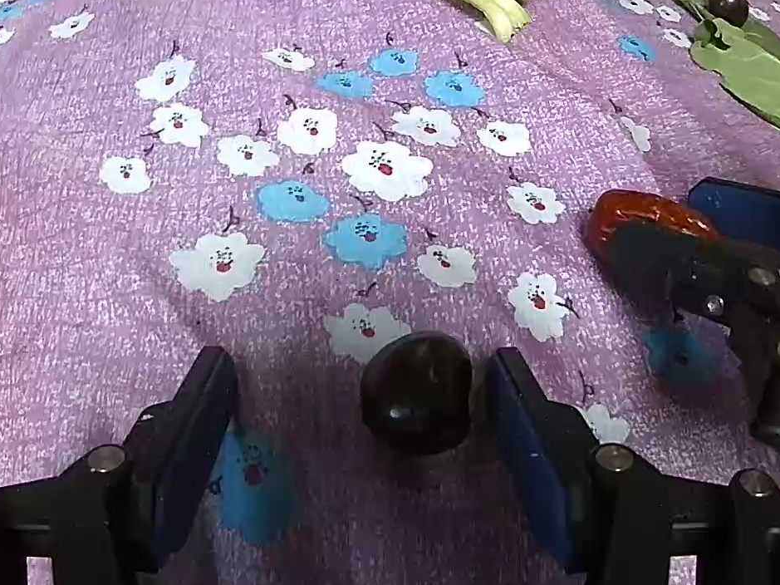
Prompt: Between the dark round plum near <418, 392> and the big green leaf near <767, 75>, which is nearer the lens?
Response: The dark round plum

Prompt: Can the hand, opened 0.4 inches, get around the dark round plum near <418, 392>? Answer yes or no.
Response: No

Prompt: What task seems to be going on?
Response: Robot grippers picking up produce

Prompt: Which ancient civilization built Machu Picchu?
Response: The Inca built Machu Picchu.

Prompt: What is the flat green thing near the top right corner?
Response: A leaf

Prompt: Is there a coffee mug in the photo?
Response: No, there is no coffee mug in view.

